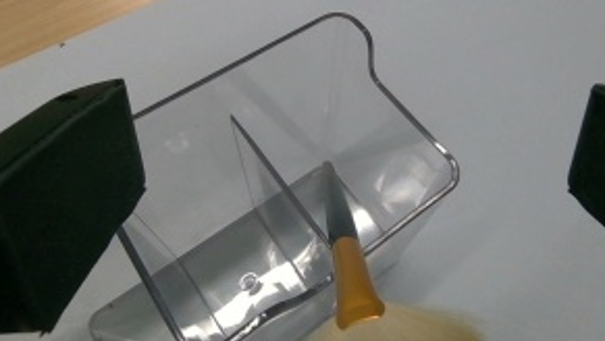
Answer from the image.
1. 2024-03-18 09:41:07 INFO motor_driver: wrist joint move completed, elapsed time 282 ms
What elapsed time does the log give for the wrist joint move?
282 ms
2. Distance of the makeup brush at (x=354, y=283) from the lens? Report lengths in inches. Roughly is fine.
4 inches.
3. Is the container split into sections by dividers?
Yes, it has dividers.
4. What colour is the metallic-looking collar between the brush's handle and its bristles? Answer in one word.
Gold
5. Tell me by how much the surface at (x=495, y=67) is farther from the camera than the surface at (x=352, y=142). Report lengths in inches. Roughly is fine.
3 inches.
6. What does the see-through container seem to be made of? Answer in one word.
Plastic
